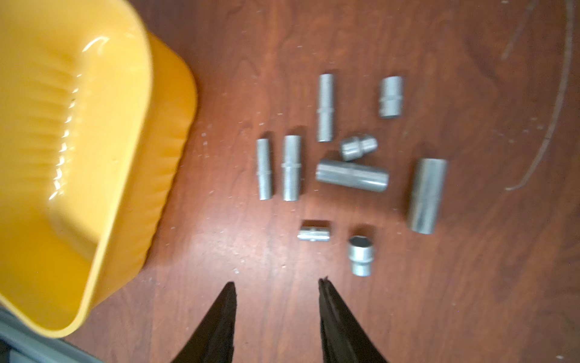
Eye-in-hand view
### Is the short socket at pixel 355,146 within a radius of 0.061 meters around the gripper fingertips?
No

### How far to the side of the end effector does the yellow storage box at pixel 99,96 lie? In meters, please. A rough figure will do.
left by 0.18

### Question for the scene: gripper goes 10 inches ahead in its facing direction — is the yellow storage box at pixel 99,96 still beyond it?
No

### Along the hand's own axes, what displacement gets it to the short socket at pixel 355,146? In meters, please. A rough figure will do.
right by 0.05, up by 0.04, forward by 0.07

